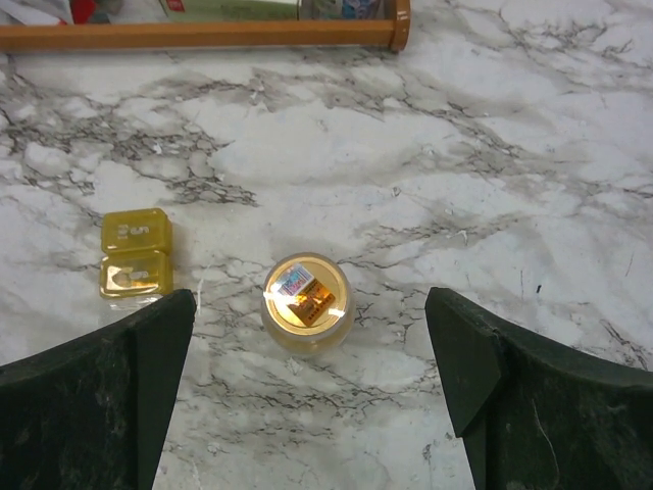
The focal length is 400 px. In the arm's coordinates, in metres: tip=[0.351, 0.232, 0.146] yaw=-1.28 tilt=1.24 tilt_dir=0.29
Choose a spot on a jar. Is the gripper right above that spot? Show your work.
Jar: pixel (307, 308)
Going straight down, the gripper lands at: (312, 311)
Error right in the image ≈ -0.002 m
Error up in the image ≈ 0.001 m
Image right, in the arm's axes = (cos(yaw), sin(yaw)) = (cos(-1.28), sin(-1.28)) = (0.287, -0.958)
Image up, in the arm's axes = (-sin(yaw), cos(yaw)) = (0.958, 0.287)
Move = error right × image right + error up × image up = -0.002 × (0.287, -0.958) + 0.001 × (0.958, 0.287) = (0.000, 0.002) m
New position = tip + move = (0.351, 0.232) + (0.000, 0.002) = (0.351, 0.234) m
Distance to move = √(0.000² + 0.002²) = 0.002 m
Lined up (within 0.02 m)? 0.002 < 0.02, so yes
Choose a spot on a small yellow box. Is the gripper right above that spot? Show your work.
Small yellow box: pixel (139, 230)
Going straight down, the gripper lands at: (312, 311)
Error right in the image ≈ -0.114 m
Error up in the image ≈ 0.068 m
Image right, in the arm's axes = (cos(yaw), sin(yaw)) = (cos(-1.28), sin(-1.28)) = (0.287, -0.958)
Image up, in the arm's axes = (-sin(yaw), cos(yaw)) = (0.958, 0.287)
Move = error right × image right + error up × image up = -0.114 × (0.287, -0.958) + 0.068 × (0.958, 0.287) = (0.032, 0.129) m
New position = tip + move = (0.351, 0.232) + (0.032, 0.129) = (0.383, 0.361) m
Distance to move = √(0.032² + 0.129²) = 0.133 m
Lined up (within 0.02 m)? 0.133 ≥ 0.02, so no
